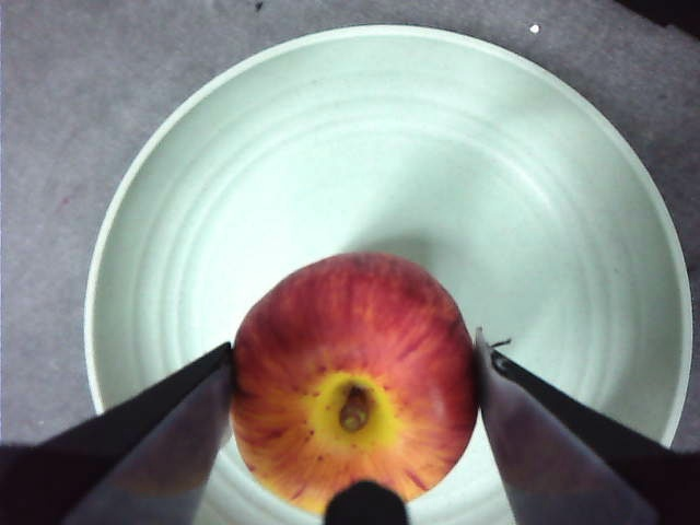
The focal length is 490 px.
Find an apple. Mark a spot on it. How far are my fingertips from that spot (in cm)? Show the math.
Where the fingertips would meet: at (358, 356), depth ≈ 13.4 cm
Apple: at (352, 377), depth ≈ 11.5 cm
Ahead = object depth - fingertip depth = 11.5 - 13.4 = -1.9 cm
Right of the fingertips ≈ -0.1 cm
Down from the fingertips ≈ 0.1 cm
Distance = sqrt(ahead^2 + right^2 + down^2) = sqrt((-1.9)^2 + (-0.1)^2 + 0.1^2) = 1.9 cm
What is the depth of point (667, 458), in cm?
6.6
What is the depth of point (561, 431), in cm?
8.9
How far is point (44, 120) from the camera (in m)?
0.20
